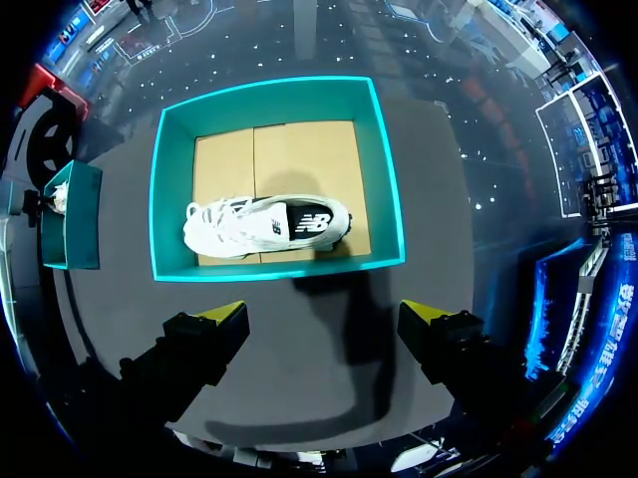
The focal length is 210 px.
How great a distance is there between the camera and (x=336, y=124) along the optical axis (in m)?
0.408

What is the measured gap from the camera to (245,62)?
1.349 ft

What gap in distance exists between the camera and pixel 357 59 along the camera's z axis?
0.434 meters

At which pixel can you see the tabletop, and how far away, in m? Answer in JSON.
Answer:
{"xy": [289, 319], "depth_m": 0.388}

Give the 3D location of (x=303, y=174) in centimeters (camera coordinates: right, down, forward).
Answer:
(-3.9, -10.7, 40.0)

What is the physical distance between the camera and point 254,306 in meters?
0.384

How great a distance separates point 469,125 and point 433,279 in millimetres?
449

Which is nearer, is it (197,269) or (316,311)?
(197,269)

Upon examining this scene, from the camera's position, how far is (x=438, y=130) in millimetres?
437

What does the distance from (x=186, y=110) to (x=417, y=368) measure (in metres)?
0.744

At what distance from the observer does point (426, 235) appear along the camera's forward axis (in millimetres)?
418

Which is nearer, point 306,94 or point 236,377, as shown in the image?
point 306,94

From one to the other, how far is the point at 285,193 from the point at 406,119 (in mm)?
337

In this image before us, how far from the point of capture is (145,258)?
0.369 m

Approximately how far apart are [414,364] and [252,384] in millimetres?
384

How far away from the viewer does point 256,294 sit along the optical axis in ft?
1.266

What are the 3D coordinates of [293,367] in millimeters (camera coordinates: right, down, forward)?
(-65, 296, 381)

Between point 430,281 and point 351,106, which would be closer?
point 351,106
